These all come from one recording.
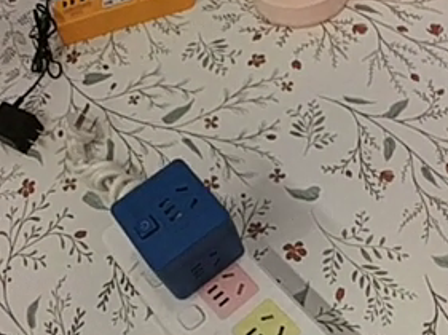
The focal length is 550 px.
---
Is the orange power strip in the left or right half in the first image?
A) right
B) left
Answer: B) left
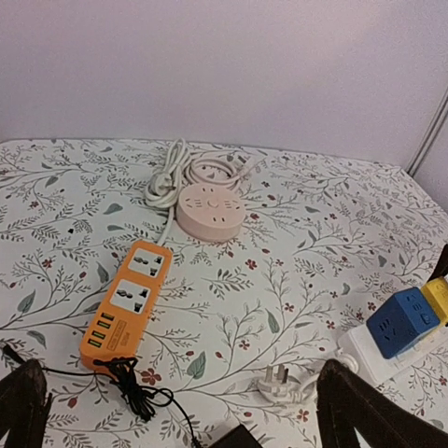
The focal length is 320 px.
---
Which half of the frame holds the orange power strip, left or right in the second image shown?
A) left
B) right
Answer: A) left
